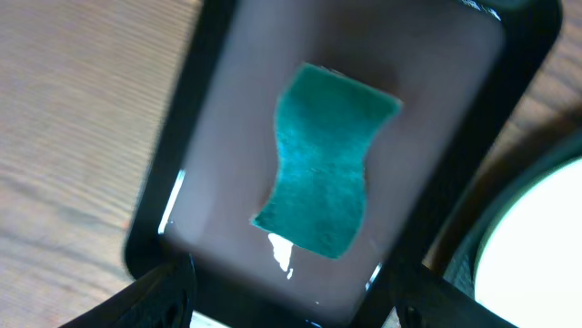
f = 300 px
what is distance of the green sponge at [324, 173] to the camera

0.195 meters

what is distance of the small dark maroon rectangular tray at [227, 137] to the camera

0.226 meters

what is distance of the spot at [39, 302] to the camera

0.285 meters

